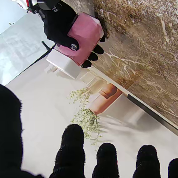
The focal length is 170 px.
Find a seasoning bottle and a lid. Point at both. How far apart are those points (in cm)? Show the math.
Seasoning bottle: pixel (82, 38), depth ≈ 37.3 cm
Lid: pixel (63, 65), depth ≈ 37.6 cm
Difference in the image plane ≈ 7.2 cm
Depth difference = 37.6 − 37.3 = 0.3 cm
Straight-line distance = √(difference in the image plane² + depth difference²) = √(7.2² + 0.3²) = 7.2 cm
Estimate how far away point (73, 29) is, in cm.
37.3
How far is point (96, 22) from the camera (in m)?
0.371
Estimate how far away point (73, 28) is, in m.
0.373
